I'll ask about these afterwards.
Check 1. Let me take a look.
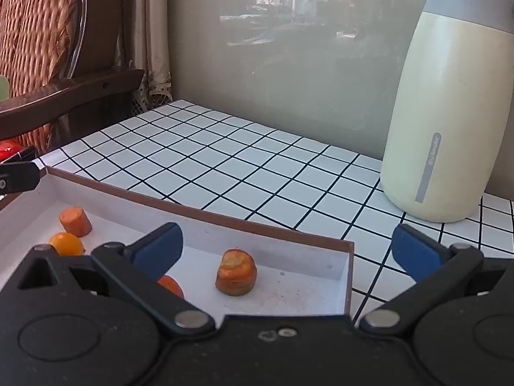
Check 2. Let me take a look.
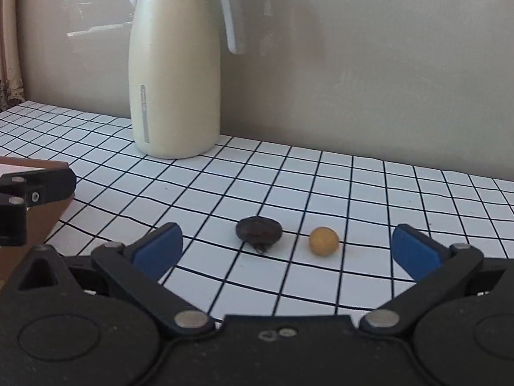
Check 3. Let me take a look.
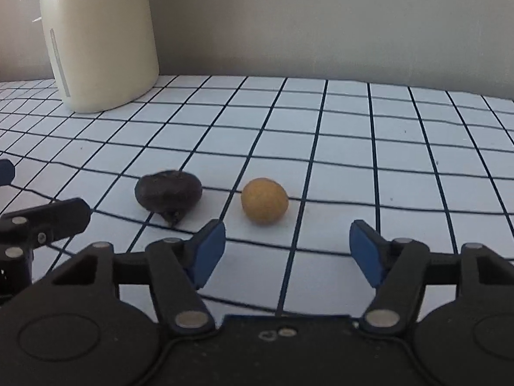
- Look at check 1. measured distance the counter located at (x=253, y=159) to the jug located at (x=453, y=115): 262 mm
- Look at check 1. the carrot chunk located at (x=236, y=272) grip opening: 30 mm
